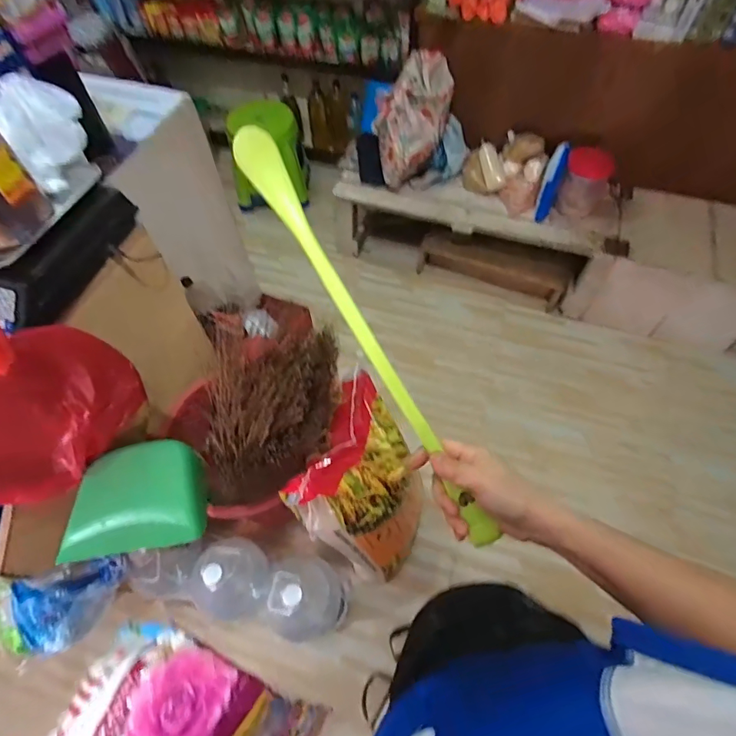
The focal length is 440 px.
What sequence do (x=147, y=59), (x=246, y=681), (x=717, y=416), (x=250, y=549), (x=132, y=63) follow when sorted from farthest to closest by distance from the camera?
(x=147, y=59), (x=132, y=63), (x=717, y=416), (x=250, y=549), (x=246, y=681)

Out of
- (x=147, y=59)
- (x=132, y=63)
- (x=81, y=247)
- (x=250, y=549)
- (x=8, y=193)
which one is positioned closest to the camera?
(x=8, y=193)

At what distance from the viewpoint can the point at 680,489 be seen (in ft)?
4.659

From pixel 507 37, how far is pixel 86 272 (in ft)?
4.658

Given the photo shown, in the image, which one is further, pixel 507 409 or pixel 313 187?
pixel 313 187

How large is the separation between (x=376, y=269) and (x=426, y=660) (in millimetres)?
1535

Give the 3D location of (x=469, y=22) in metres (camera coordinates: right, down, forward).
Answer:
(0.312, -1.066, 1.354)

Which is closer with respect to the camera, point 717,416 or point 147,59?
point 717,416

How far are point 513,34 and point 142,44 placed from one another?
1.693 meters

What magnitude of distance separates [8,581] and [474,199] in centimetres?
159.6

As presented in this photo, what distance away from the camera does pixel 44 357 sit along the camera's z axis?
57.7cm

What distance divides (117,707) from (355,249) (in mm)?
1705

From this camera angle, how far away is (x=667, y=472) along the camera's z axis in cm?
144.1

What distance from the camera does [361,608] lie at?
3.969 ft

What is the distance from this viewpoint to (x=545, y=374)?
1.700 meters

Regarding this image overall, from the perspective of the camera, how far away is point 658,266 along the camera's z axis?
150.3cm

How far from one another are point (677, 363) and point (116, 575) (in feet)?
5.980

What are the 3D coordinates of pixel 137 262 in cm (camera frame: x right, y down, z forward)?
(-44.5, -20.4, 84.5)

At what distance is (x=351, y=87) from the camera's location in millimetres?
1821

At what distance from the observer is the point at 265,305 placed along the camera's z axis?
63.02 inches

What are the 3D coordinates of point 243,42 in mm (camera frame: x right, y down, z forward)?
(-511, -1331, 1793)

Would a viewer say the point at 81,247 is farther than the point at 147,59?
No

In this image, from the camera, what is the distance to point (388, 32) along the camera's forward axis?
1633 millimetres
